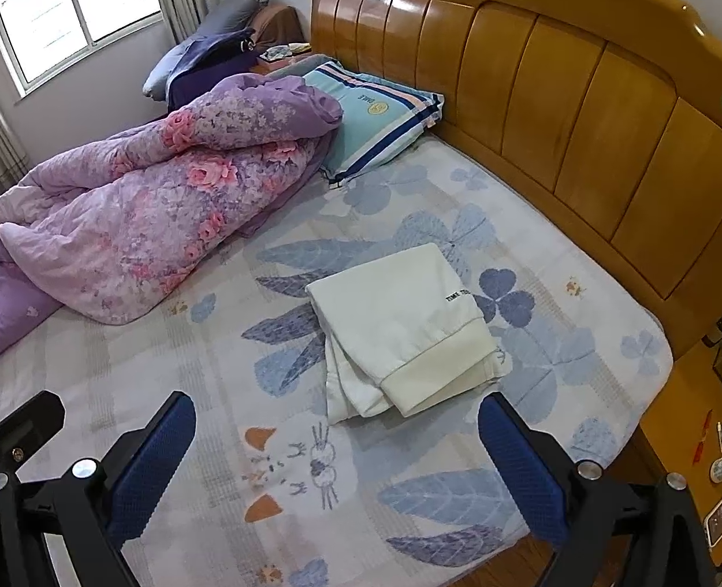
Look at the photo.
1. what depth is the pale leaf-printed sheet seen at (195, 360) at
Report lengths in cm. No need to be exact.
Its depth is about 62 cm.
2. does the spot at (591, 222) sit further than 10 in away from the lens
yes
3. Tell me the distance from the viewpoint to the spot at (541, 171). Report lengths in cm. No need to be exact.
Somewhere near 72 cm.
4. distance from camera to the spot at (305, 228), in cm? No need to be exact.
I'd estimate 81 cm.
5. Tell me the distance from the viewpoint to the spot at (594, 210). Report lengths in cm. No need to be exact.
Maybe 63 cm.
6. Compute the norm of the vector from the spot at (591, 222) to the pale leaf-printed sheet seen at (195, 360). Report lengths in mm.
Best guess: 867 mm.
